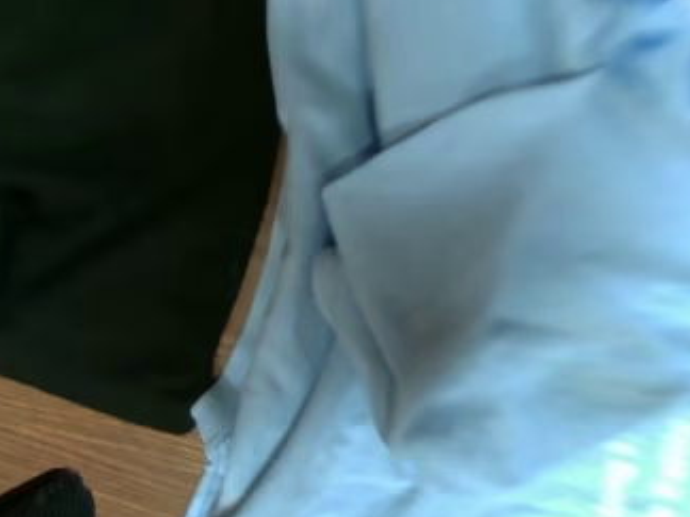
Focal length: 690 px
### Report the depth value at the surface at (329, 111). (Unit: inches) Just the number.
9.9

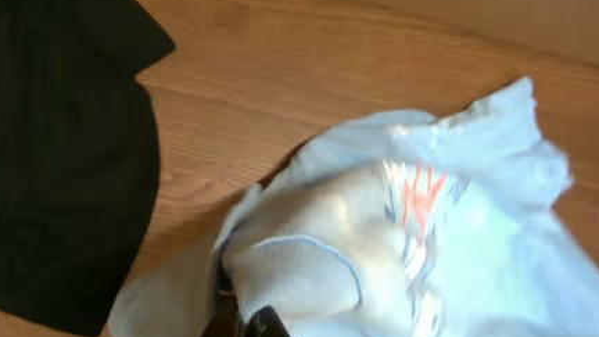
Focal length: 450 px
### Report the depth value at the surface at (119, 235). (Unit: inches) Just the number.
16.7

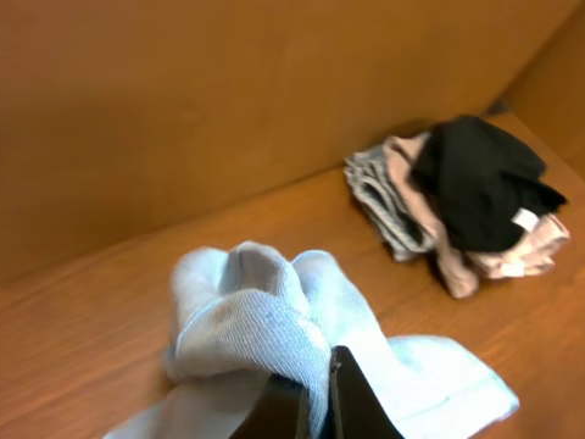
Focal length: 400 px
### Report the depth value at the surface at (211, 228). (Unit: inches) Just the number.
23.6

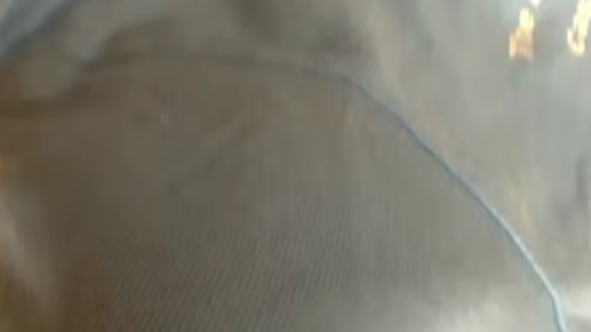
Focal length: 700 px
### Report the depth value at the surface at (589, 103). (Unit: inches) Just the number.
10.2

